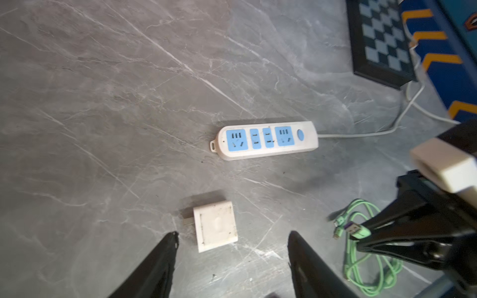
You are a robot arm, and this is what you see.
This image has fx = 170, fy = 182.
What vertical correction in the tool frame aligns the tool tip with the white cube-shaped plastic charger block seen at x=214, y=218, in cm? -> down: 10.2 centimetres
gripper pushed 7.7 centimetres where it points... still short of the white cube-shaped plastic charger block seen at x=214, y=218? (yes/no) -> yes
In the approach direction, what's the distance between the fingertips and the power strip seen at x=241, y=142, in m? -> about 0.186 metres
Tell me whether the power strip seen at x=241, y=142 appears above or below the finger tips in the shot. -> above
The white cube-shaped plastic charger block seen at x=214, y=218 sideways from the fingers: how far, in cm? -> left: 2.7 centimetres
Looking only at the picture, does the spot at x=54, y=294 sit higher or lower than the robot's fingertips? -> lower
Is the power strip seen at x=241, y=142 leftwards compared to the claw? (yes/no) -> no
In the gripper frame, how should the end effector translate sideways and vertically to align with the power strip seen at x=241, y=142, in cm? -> right: 1.2 centimetres and down: 3.1 centimetres
